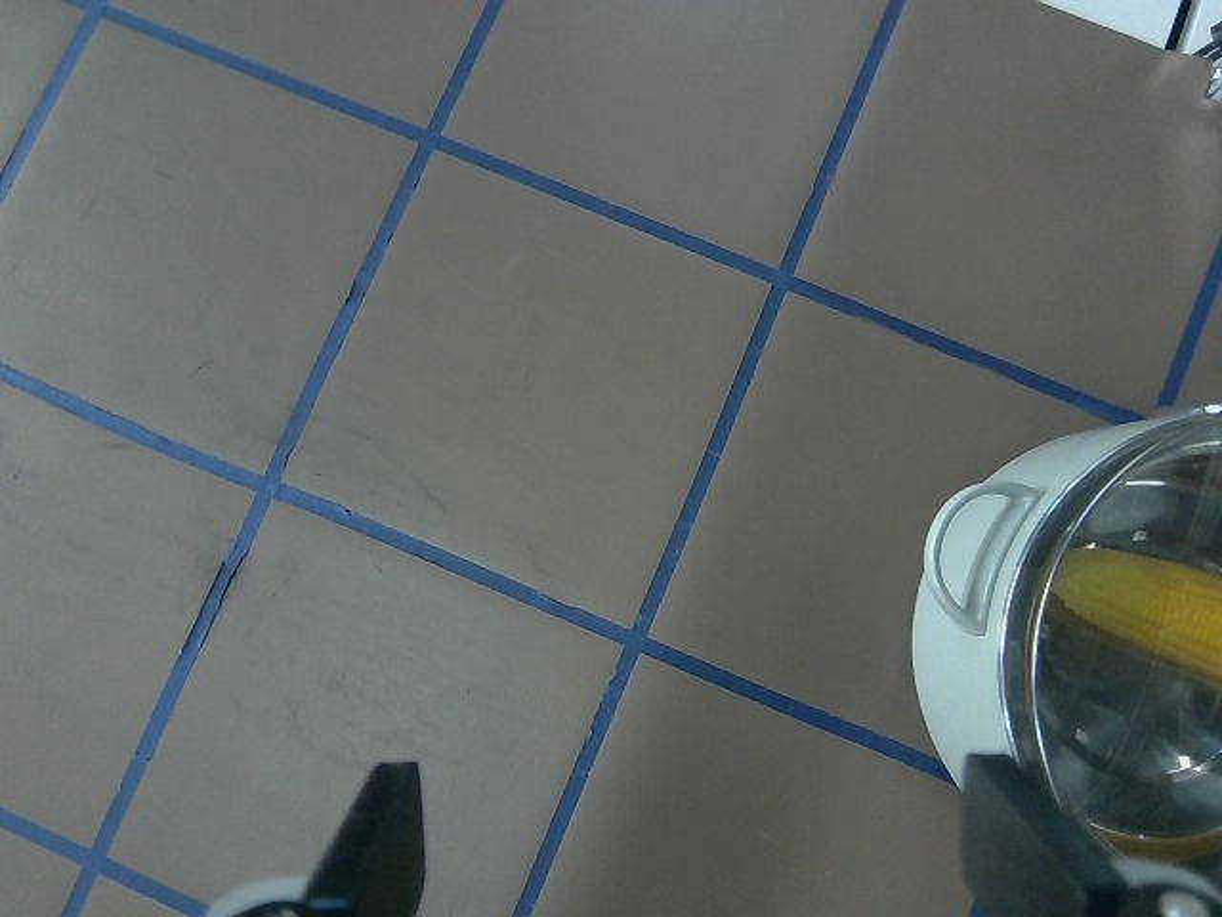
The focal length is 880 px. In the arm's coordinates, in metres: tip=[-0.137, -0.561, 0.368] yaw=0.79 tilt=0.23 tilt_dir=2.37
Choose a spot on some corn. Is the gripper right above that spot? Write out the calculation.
Corn: at (1156, 602)
Spot straight below the gripper: (640, 637)
Error right in the picture ≈ 0.254 m
Error up in the picture ≈ 0.022 m
Picture right, in the arm's axes = (cos(yaw), sin(yaw)) = (cos(0.79), sin(0.79)) = (0.704, 0.710)
Picture up, in the arm's axes = (-sin(yaw), cos(yaw)) = (-0.710, 0.704)
Move = error right · picture right + error up · picture up = 0.254 · (0.704, 0.710) + 0.022 · (-0.710, 0.704) = (0.163, 0.196) m
New position = tip + move = (-0.137, -0.561) + (0.163, 0.196) = (0.026, -0.365) m
Distance to move = √(0.163² + 0.196²) = 0.255 m
Lined up (within 0.02 m)? 0.255 ≥ 0.02, so no
